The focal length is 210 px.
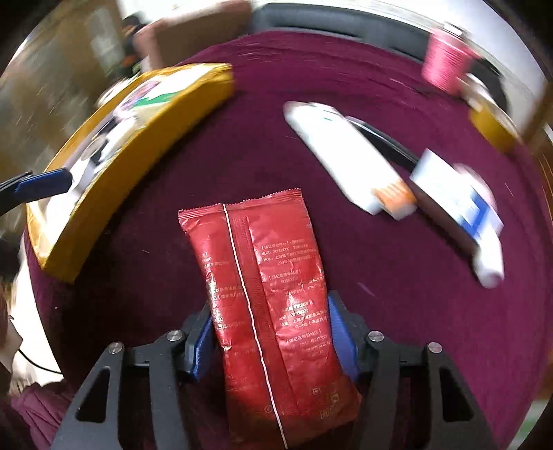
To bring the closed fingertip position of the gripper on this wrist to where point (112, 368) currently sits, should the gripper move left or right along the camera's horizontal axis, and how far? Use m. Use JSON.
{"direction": "left", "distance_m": 0.064}

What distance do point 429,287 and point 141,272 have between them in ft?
0.921

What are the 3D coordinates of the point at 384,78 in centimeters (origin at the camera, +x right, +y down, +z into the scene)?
(24.9, -35.9, 32.4)

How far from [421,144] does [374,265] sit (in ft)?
0.705

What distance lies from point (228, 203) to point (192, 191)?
0.048 metres

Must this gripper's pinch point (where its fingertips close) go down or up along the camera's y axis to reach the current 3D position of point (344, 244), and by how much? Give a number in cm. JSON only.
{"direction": "up", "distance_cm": 3.1}

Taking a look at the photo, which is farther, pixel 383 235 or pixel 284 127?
pixel 284 127

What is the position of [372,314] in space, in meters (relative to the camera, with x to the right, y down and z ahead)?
(0.082, 0.063, 0.154)

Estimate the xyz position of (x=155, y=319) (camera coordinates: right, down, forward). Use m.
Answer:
(-0.108, 0.074, 0.163)

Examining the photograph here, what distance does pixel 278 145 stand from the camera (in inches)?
9.30

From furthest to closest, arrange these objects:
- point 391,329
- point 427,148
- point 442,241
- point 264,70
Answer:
point 264,70 → point 427,148 → point 442,241 → point 391,329

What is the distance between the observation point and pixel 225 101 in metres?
0.292

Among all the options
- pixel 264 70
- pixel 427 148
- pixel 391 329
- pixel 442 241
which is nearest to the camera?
pixel 391 329

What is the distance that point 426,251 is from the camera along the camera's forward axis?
0.557 ft

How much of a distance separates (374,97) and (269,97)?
0.619ft

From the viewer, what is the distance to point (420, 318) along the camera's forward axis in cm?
14.6

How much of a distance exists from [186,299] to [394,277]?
0.185 metres

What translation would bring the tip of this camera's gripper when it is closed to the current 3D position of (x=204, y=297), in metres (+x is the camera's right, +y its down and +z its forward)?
(-0.060, 0.014, 0.041)

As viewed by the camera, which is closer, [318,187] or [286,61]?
[318,187]

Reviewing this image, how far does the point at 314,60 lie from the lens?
368mm

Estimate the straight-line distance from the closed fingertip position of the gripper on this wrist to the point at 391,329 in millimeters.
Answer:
106

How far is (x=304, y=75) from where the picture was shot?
325mm

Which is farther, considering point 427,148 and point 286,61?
point 286,61

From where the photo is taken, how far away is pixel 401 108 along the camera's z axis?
271mm

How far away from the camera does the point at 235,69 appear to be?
36.4cm

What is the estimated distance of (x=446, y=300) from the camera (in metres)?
0.148

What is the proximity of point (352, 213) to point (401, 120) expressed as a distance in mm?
219
